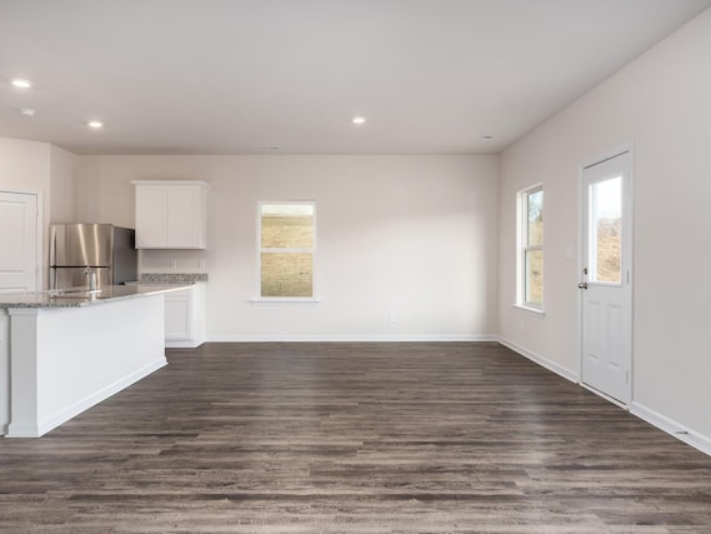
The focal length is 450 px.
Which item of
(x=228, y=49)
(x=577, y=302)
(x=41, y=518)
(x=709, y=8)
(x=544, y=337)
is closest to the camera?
(x=41, y=518)

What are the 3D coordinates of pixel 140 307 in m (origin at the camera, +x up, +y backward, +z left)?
(-0.40, -4.56, 2.14)

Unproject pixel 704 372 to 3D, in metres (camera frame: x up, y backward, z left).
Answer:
(-0.64, -2.69, -2.13)

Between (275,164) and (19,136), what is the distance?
3.11 metres

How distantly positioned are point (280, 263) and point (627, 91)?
15.6 ft

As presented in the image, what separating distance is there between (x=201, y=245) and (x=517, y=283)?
169 inches

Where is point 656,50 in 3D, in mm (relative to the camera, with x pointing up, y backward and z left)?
(1524, -3114, -2124)

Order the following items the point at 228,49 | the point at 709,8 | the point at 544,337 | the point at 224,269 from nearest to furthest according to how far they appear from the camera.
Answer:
the point at 709,8, the point at 228,49, the point at 544,337, the point at 224,269

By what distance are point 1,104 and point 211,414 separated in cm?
372

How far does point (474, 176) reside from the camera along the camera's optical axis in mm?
6541

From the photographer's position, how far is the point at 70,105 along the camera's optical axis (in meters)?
4.51

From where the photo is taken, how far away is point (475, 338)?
21.5 feet

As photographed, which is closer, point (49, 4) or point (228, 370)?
point (49, 4)

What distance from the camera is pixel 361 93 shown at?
13.5ft

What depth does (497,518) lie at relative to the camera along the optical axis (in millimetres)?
1996

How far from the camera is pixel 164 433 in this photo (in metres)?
3.08

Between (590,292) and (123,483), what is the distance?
383 centimetres

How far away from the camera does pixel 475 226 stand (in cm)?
655

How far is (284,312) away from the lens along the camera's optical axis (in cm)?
661

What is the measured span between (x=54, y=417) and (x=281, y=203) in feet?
13.4

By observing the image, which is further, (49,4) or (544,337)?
(544,337)

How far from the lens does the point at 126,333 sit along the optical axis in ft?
14.1
